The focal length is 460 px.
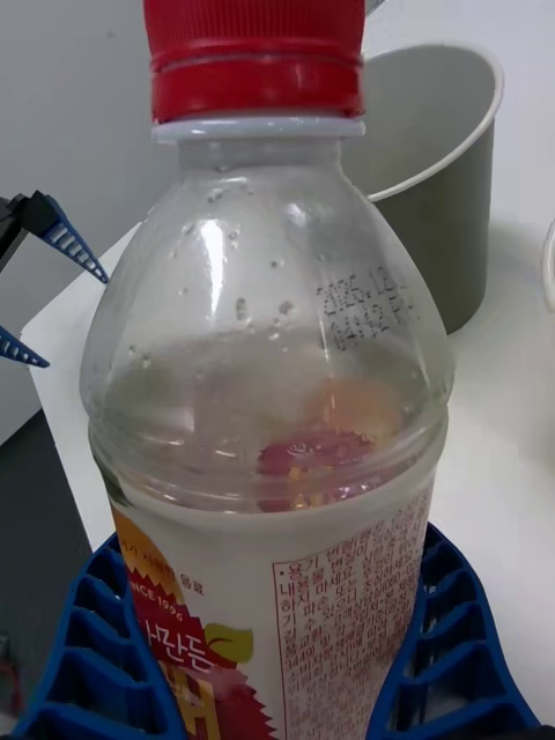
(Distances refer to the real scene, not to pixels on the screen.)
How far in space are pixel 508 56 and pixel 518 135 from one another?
0.629 ft

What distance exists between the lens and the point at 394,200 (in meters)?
0.318

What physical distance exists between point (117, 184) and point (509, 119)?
1.087m

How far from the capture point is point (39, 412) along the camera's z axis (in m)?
1.911

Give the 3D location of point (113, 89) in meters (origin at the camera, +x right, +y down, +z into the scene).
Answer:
(-0.417, -0.746, 1.179)

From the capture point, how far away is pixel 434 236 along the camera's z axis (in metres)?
0.358

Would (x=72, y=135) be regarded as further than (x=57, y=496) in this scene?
No

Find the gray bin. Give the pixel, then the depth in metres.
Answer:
[439,174], 0.310 metres

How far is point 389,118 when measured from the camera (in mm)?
458

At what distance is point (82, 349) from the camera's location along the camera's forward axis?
2.510ft

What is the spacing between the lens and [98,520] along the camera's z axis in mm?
560

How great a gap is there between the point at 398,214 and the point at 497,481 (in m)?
0.247

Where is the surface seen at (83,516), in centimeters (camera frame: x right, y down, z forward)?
(-24.1, 18.2, 57.6)

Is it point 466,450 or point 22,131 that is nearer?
point 466,450

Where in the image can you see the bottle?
(266, 405)

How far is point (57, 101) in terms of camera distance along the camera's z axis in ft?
3.756

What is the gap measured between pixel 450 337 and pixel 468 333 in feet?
0.062

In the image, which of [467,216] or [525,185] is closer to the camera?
[467,216]

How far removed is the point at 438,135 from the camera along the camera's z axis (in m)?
0.450
